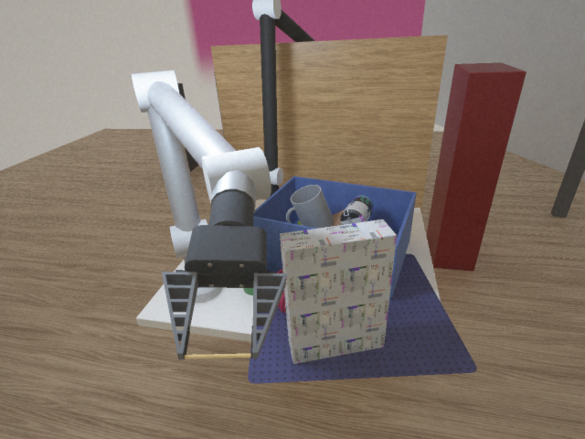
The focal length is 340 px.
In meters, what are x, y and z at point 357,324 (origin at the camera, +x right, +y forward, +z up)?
(0.133, 0.698, -0.212)

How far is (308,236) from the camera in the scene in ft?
2.023

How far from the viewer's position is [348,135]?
4.066ft

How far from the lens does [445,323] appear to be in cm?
79.7

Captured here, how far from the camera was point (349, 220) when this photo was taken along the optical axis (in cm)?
91.8

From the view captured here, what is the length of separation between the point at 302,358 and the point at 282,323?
121 millimetres

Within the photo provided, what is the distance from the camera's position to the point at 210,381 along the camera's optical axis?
63.70 inches

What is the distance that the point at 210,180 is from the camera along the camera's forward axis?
480 mm

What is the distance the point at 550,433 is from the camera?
4.417 ft

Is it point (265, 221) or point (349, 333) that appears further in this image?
point (265, 221)

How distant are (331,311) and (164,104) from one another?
0.513m

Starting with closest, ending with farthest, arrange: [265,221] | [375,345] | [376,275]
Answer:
1. [376,275]
2. [375,345]
3. [265,221]

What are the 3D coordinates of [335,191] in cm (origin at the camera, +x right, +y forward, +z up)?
(13.9, 112.3, 9.1)

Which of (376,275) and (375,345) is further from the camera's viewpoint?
(375,345)

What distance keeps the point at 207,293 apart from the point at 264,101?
592mm

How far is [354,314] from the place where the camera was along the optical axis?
2.238ft

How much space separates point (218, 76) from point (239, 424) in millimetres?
1385

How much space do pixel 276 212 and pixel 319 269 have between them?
19.38 inches

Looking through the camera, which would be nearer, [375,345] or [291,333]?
[291,333]

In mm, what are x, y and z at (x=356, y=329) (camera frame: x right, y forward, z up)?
(130, 705, -226)

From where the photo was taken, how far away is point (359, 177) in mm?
1309

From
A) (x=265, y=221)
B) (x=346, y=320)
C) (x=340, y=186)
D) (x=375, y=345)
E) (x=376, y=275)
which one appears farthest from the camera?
(x=340, y=186)

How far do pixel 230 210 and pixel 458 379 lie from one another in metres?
1.591
